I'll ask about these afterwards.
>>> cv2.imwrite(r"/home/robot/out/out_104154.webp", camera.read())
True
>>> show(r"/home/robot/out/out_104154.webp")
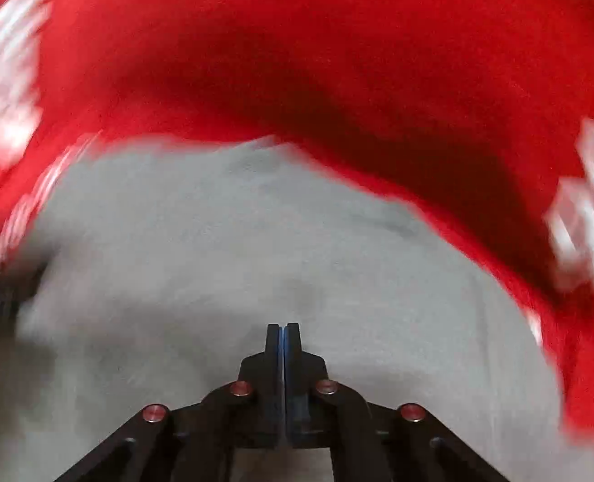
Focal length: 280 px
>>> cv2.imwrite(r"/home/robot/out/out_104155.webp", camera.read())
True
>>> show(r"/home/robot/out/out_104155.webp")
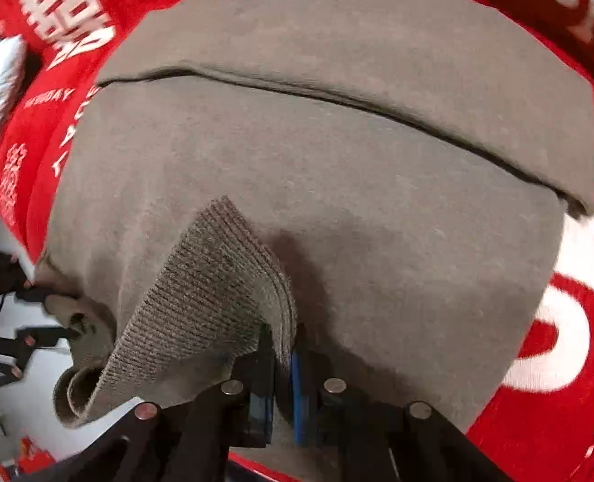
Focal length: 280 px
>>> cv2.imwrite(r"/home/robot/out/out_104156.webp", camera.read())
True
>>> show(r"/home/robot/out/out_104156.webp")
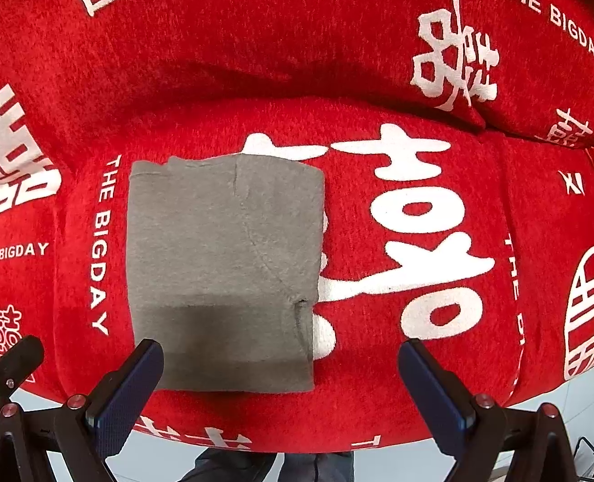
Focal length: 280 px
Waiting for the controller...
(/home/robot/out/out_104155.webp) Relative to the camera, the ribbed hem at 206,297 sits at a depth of 11 cm.
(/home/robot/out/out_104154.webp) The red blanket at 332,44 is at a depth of 16 cm.
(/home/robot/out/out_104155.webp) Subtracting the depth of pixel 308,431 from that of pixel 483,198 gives 6 cm.
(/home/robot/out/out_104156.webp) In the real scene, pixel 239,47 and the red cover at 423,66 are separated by 24 cm, point to point.
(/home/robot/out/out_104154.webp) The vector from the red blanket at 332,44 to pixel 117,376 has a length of 25 cm.
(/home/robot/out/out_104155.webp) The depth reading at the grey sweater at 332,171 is 14 cm.
